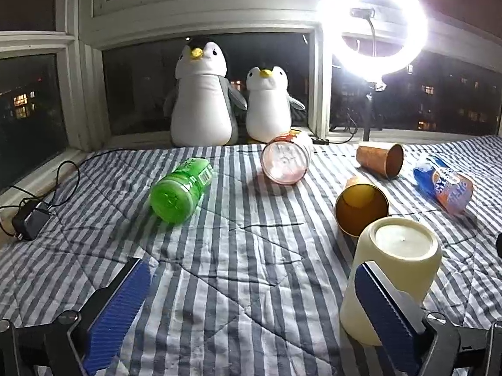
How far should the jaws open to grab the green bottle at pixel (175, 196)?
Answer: 5.9 centimetres
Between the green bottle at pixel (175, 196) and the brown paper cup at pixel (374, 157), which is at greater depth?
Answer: the brown paper cup
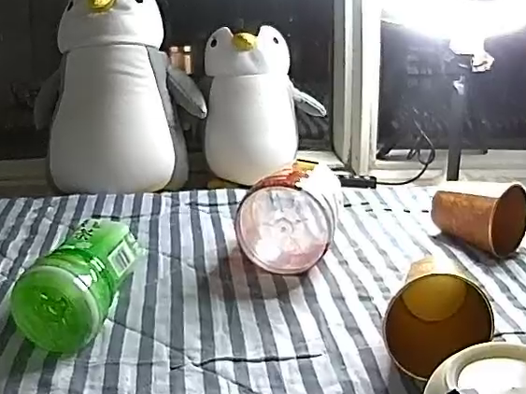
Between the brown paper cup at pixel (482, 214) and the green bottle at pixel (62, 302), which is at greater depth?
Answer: the brown paper cup
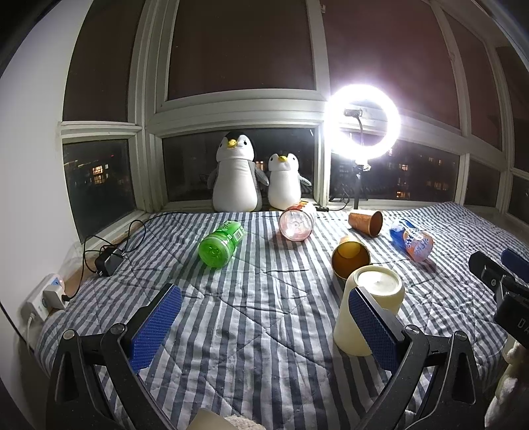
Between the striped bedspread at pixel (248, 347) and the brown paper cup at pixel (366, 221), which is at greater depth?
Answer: the brown paper cup
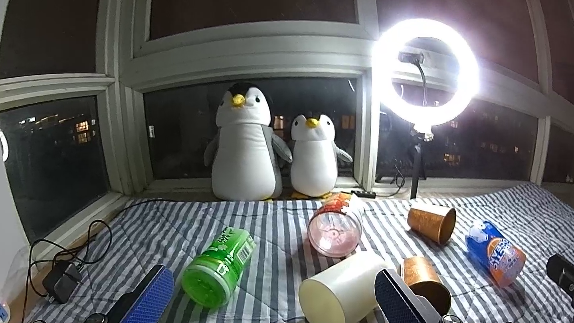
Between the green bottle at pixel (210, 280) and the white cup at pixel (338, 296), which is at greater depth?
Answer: the green bottle
